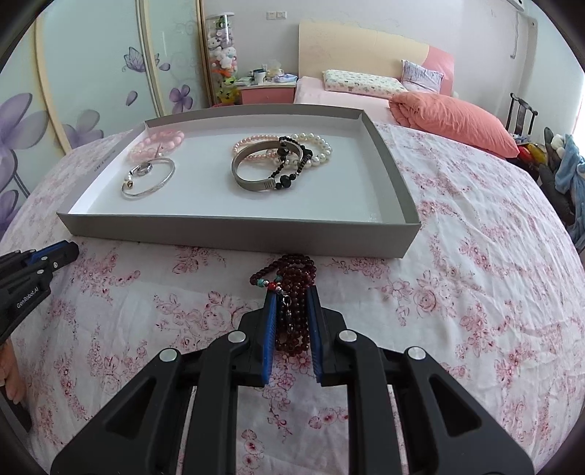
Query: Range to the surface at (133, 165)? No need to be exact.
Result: Close to 23 centimeters.
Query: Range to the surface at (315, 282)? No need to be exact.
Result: Close to 14 centimeters.
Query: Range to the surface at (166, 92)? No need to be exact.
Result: Close to 119 centimeters.
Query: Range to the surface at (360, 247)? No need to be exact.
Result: Close to 13 centimeters.
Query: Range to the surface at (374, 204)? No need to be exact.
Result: Close to 18 centimeters.
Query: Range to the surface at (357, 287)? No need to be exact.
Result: Close to 13 centimeters.
